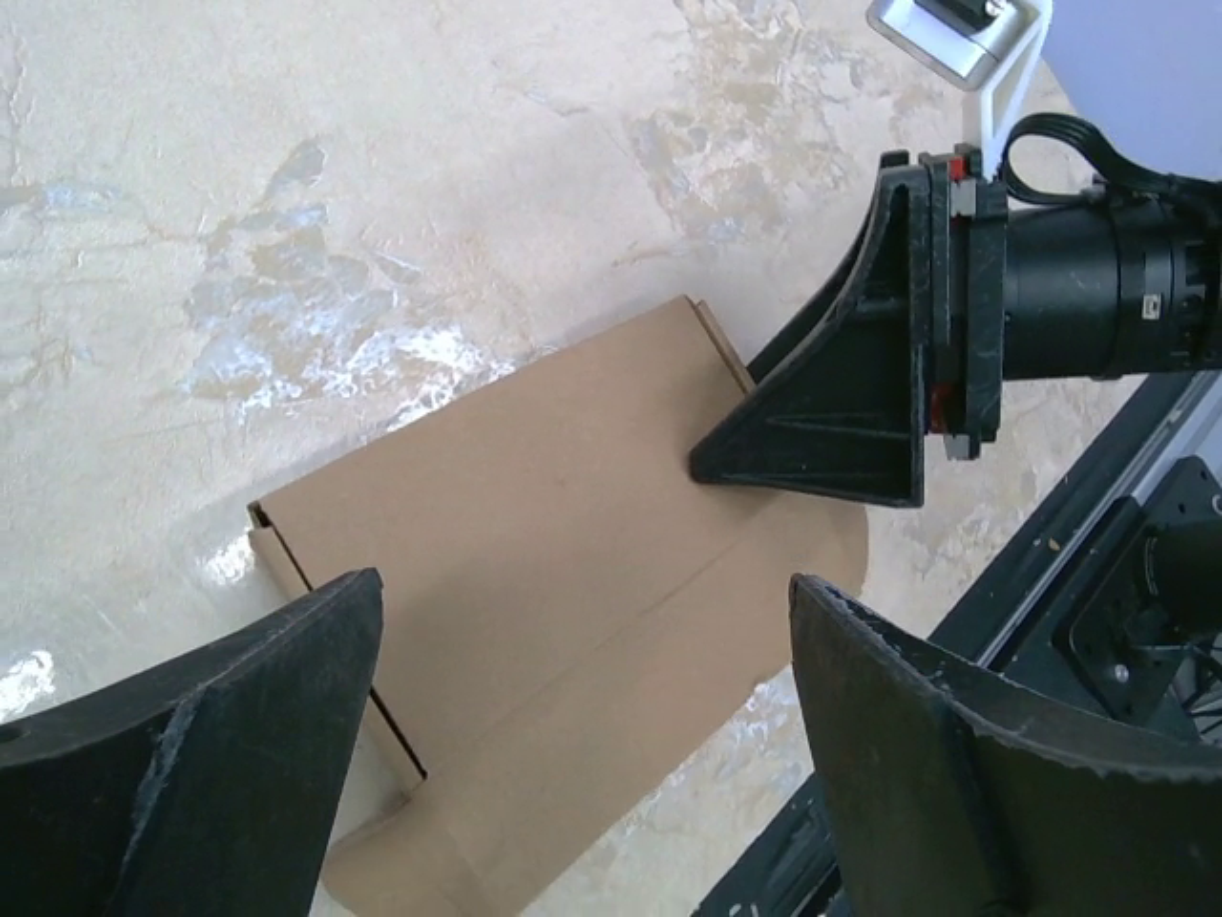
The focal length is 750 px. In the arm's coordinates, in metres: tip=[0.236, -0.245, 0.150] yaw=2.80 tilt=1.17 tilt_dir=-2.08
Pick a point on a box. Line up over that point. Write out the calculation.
Box: pixel (587, 606)
Spot straight below the gripper: (477, 623)
Error right in the image ≈ 0.036 m
Error up in the image ≈ 0.007 m
Image right, in the arm's axes = (cos(yaw), sin(yaw)) = (cos(2.80), sin(2.80)) = (-0.942, 0.335)
Image up, in the arm's axes = (-sin(yaw), cos(yaw)) = (-0.335, -0.942)
Move = error right × image right + error up × image up = 0.036 × (-0.942, 0.335) + 0.007 × (-0.335, -0.942) = (-0.036, 0.005) m
New position = tip + move = (0.236, -0.245) + (-0.036, 0.005) = (0.200, -0.240) m
Distance to move = √((-0.036)² + 0.005²) = 0.036 m
Already lined up (within 0.02 m)? 0.036 ≥ 0.02, so no
